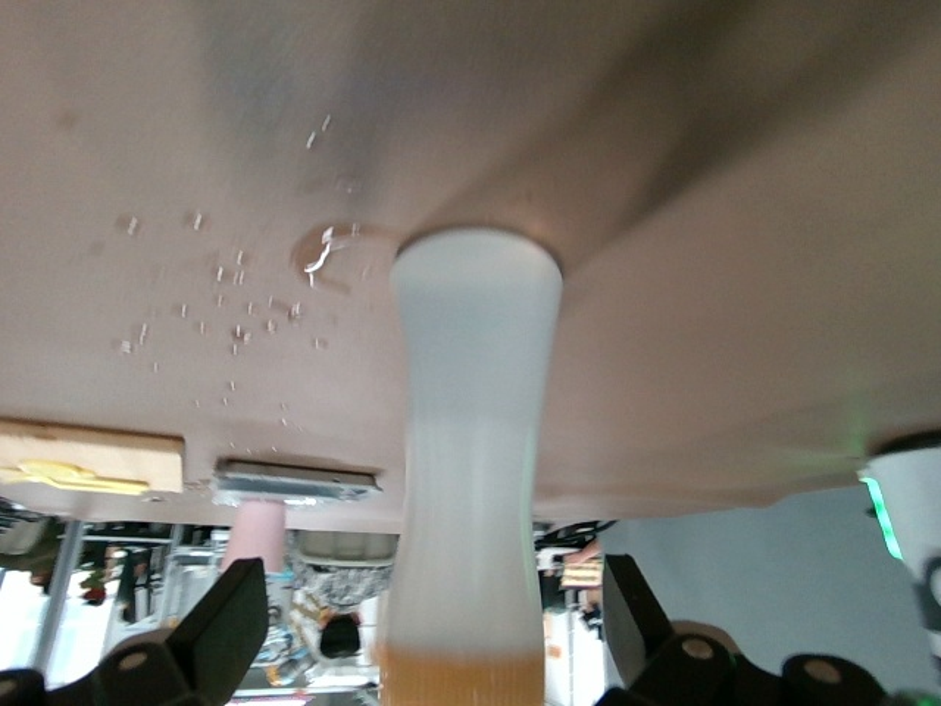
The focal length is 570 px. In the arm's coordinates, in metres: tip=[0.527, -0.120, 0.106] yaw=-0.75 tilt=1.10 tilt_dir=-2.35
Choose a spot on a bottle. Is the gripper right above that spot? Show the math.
Bottle: at (466, 484)
Spot straight below the gripper: (457, 219)
Error right in the picture: about 0.008 m
Error up in the picture: about -0.013 m
Picture right, in the arm's axes = (cos(yaw), sin(yaw)) = (cos(-0.75), sin(-0.75)) = (0.732, -0.682)
Picture up, in the arm's axes = (-sin(yaw), cos(yaw)) = (0.682, 0.732)
Move = error right * picture right + error up * picture up = 0.008 * (0.732, -0.682) + (-0.013) * (0.682, 0.732) = (-0.003, -0.015) m
New position = tip + move = (0.527, -0.120) + (-0.003, -0.015) = (0.524, -0.135) m
Length of the move = sqrt((-0.003)^2 + (-0.015)^2) = 0.015 m
Lined up (within 0.02 m)? 0.015 < 0.02, so yes
